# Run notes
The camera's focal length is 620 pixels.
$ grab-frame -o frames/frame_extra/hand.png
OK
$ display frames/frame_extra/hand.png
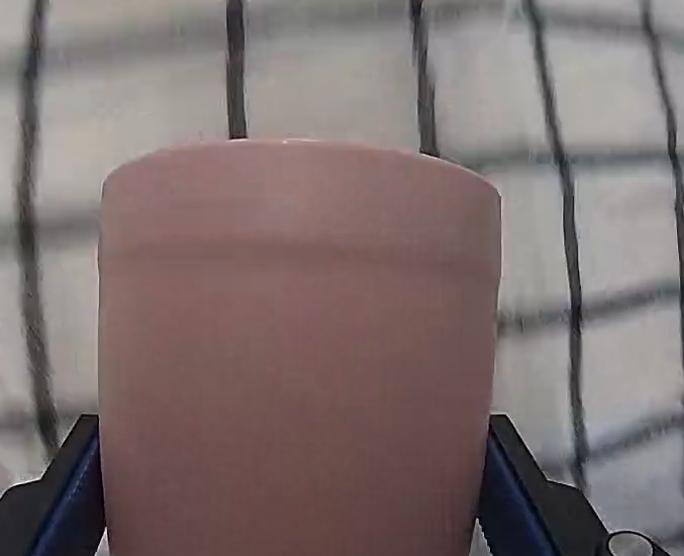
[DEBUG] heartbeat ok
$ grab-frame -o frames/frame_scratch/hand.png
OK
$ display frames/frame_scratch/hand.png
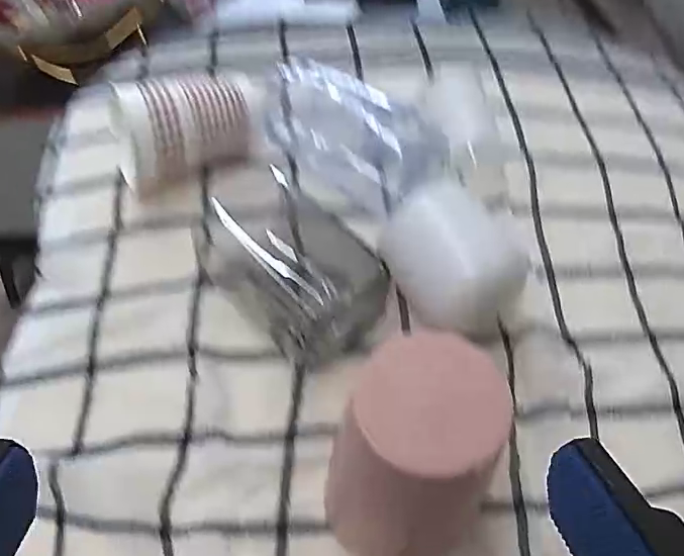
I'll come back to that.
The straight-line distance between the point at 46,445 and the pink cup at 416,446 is 20.8 cm.
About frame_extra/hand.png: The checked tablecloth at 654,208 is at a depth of 24.9 cm.
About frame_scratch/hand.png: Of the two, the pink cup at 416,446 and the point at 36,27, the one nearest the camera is the pink cup at 416,446.
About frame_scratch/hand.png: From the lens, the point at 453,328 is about 35.3 cm away.
